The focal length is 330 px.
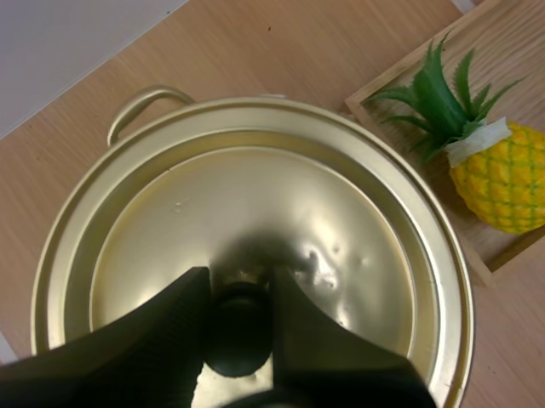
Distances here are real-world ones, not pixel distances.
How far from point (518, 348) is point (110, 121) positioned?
35.1cm

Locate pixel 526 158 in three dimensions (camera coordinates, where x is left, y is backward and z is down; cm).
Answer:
(-13.8, -18.2, -2.5)

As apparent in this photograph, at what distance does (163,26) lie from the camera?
26.7 centimetres

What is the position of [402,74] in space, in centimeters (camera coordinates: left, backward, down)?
(-8.9, -23.6, -9.3)

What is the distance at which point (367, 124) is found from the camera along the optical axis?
228 millimetres

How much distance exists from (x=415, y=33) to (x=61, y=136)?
29.3 centimetres

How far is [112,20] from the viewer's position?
26.5 cm

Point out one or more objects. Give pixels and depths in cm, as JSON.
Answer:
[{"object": "knob", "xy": [238, 340], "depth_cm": 11.1}]

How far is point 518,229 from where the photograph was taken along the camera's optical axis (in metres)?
0.199

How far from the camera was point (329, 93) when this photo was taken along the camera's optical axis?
0.256 m

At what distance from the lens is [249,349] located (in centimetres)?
11.1

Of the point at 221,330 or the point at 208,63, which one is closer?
the point at 221,330

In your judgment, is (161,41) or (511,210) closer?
(511,210)

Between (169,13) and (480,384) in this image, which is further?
(169,13)

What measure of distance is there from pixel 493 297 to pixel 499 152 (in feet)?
0.379

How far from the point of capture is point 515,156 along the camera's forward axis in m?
0.183

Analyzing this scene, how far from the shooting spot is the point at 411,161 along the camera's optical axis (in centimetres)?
24.1

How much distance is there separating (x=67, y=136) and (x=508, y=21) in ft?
1.153
